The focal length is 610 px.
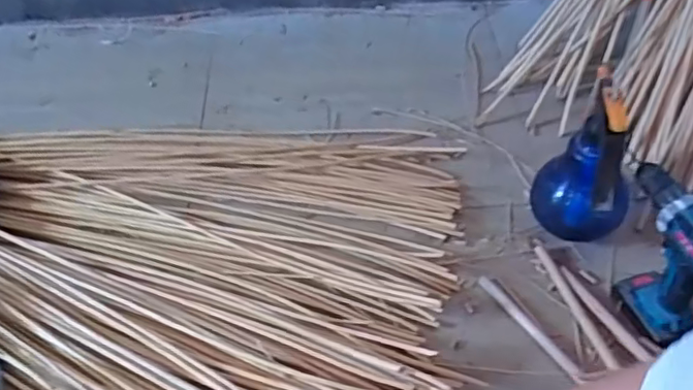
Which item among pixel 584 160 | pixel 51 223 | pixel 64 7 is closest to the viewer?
pixel 584 160

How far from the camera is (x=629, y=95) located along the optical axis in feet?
3.540

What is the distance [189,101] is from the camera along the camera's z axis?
1143mm

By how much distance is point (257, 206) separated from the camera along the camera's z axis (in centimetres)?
98.5

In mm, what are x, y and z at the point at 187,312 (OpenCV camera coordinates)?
(-216, 160, 820)

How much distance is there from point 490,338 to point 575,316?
13.3 cm

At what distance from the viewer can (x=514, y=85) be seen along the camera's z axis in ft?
3.855

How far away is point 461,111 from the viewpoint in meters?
1.128

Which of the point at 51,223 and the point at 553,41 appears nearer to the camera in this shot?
the point at 51,223

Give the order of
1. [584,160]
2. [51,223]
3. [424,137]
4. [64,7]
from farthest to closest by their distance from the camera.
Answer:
[64,7]
[424,137]
[51,223]
[584,160]

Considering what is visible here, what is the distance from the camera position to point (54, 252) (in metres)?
0.887

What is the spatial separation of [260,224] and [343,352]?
0.901 feet

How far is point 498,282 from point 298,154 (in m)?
0.392

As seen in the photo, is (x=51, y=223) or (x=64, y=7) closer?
(x=51, y=223)

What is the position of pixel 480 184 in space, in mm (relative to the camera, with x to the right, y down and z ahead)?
(224, -17, 1012)

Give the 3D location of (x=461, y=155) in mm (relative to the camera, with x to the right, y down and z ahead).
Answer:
(196, -67, 1038)

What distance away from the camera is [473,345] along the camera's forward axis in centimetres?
82.0

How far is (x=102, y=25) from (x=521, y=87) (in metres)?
0.849

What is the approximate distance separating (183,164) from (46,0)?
20.91 inches

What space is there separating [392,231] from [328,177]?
0.146m

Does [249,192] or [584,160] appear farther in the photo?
[249,192]

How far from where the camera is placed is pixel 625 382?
0.379 meters

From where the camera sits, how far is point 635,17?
3.496ft
